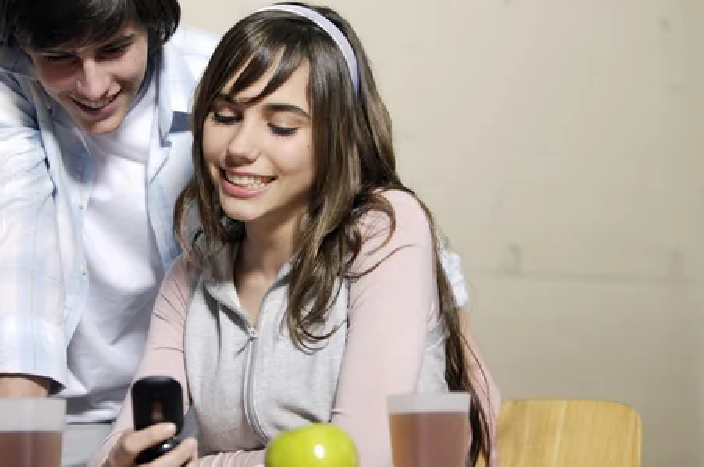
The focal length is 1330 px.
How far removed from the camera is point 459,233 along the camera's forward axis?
3516 millimetres

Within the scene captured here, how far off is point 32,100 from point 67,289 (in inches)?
11.6

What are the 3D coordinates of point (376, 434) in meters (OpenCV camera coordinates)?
(0.03, 0.23, 1.53)

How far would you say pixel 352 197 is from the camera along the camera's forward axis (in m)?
1.80

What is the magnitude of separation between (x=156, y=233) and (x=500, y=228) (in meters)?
1.65

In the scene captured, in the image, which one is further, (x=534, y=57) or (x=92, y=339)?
(x=534, y=57)

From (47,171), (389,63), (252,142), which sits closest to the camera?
(252,142)

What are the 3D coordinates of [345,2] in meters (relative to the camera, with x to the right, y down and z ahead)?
(-0.02, -0.59, 3.39)

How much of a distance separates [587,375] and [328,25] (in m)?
2.03

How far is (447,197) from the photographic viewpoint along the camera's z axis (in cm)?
349

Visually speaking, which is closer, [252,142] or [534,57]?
[252,142]

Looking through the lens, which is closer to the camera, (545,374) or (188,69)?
(188,69)

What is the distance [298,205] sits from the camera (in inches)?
72.1

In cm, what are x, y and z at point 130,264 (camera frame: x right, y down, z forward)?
(-35, 5, 211)

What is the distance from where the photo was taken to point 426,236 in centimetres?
175

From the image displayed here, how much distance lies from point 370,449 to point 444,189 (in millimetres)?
2012

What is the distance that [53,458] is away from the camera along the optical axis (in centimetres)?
118

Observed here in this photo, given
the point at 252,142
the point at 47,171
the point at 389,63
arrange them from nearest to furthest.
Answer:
the point at 252,142 < the point at 47,171 < the point at 389,63

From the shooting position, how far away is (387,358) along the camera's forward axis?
1.58 m

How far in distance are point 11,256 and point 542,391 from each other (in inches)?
78.5

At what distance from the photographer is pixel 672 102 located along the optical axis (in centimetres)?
377

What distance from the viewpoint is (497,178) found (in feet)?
11.7

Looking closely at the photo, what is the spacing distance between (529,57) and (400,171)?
499 millimetres
